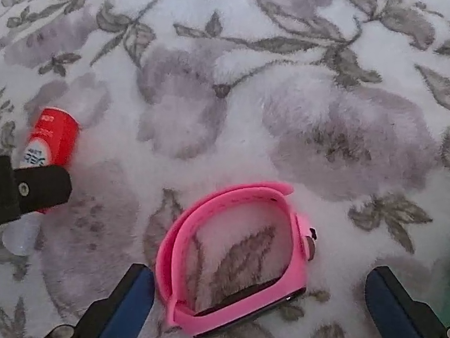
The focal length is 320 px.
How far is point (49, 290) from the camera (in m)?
0.127
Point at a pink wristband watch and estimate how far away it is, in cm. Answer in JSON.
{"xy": [258, 299], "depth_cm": 10.4}
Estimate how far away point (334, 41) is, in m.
0.161
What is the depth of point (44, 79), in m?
0.173
